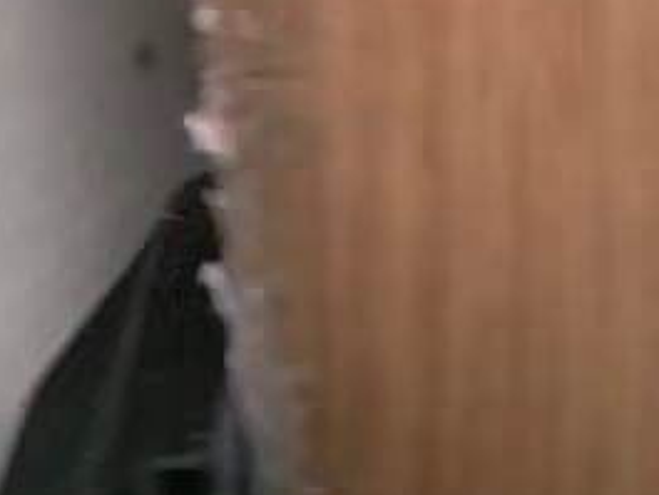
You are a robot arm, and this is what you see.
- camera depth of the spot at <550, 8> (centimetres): 6
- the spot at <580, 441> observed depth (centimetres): 6
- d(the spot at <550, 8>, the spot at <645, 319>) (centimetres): 2
